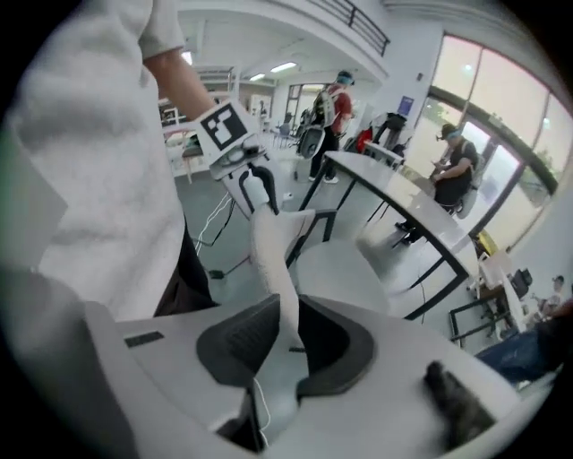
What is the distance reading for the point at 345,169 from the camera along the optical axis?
2.456ft

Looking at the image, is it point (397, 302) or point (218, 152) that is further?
point (397, 302)

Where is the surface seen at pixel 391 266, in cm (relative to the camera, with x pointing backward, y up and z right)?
(-128.7, -42.1, 117.2)

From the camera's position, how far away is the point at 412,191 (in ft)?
2.362

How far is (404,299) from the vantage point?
3.327 ft

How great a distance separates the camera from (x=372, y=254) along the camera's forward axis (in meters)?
1.381

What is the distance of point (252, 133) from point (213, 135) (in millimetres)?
59

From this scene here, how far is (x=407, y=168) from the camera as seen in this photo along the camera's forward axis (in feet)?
8.617

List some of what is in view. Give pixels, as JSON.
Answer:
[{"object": "seat", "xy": [346, 268]}, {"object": "backrest", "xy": [274, 251]}]

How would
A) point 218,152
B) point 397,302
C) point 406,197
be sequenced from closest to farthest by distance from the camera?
point 218,152, point 406,197, point 397,302

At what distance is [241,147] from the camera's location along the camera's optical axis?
0.620ft

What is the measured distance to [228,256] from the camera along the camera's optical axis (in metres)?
1.122

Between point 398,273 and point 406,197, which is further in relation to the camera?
point 398,273

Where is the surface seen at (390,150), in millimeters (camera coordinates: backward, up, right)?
(-2368, 1806, 2325)

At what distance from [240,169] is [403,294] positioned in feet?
5.576

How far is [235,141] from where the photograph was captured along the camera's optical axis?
0.172m

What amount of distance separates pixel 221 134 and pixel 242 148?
3.8 centimetres

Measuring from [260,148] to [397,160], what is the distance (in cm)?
294.0
